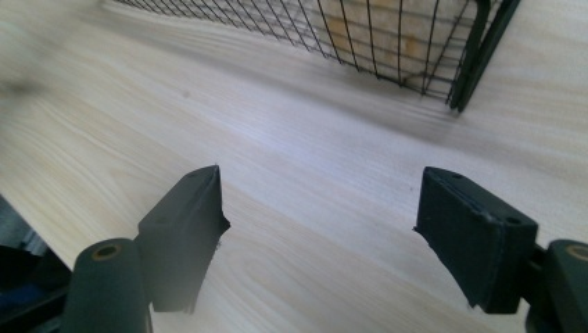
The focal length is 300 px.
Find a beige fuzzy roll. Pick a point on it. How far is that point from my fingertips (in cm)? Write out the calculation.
Where the fingertips would meet: at (317, 183), depth: about 11.2 cm
Beige fuzzy roll: at (407, 56), depth: about 17.5 cm
Forward = object depth - fingertip depth = 17.5 - 11.2 = 6.3 cm
Right of the fingertips: about 5.7 cm
Down from the fingertips: about -7.1 cm
Total distance = sqrt(forward^2 + right^2 + down^2) = sqrt(6.3^2 + 5.7^2 + (-7.1)^2) = 11.1 cm
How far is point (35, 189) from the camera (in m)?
0.26
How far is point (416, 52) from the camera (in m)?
0.17
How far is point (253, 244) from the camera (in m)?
0.17
